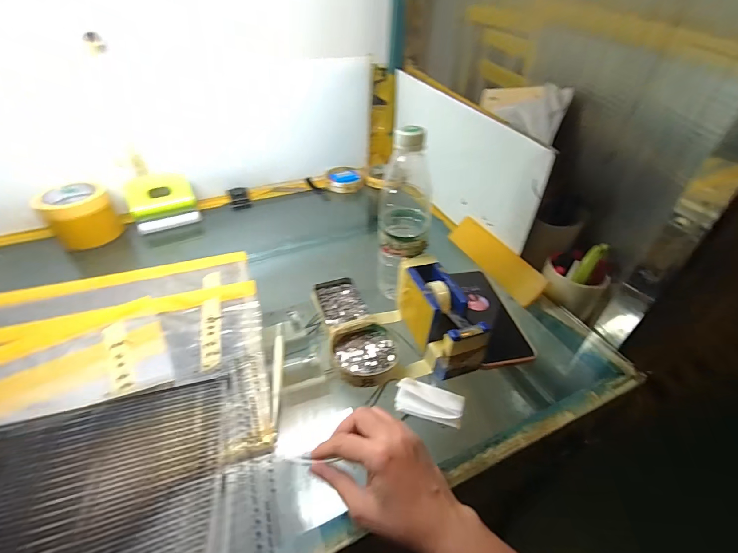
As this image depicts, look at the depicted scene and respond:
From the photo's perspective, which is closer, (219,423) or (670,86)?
(219,423)

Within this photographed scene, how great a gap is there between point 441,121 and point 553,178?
0.22m

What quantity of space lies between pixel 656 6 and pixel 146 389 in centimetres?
72.8

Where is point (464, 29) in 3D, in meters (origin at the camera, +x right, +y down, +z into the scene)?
(0.200, -0.515, 0.743)

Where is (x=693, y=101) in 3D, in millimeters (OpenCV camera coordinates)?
(353, -190, 388)

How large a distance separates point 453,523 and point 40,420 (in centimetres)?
41.0

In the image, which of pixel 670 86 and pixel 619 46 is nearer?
pixel 670 86

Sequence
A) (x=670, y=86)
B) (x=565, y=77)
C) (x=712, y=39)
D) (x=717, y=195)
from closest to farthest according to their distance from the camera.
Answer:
(x=717, y=195), (x=712, y=39), (x=670, y=86), (x=565, y=77)

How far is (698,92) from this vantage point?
0.38 m

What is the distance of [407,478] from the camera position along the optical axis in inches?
10.96

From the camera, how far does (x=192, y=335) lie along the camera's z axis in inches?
17.61

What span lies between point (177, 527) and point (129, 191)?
21.38 inches

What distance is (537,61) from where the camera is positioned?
0.60m

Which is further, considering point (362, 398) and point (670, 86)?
point (362, 398)

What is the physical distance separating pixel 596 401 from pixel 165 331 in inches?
20.35

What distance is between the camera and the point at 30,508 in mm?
297

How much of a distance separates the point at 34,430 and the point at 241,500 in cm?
23.8

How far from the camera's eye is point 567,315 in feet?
1.64

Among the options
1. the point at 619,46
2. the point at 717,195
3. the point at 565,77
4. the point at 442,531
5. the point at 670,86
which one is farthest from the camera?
the point at 565,77

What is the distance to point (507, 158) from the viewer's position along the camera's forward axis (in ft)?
1.66

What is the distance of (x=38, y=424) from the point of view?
0.36 metres

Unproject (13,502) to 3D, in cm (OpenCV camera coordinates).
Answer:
(-30.1, 19.1, 30.1)

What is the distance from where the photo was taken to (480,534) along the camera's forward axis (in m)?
0.27
